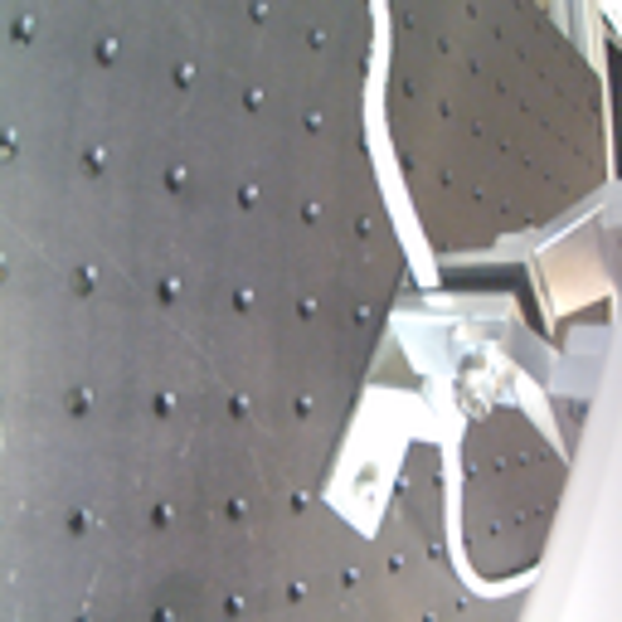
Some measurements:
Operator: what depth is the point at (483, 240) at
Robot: 0.234 m
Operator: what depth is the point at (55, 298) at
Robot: 0.124 m
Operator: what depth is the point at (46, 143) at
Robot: 0.122 m
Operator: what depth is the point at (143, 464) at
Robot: 0.137 m
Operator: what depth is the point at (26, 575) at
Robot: 0.117 m
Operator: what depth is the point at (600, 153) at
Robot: 0.334 m
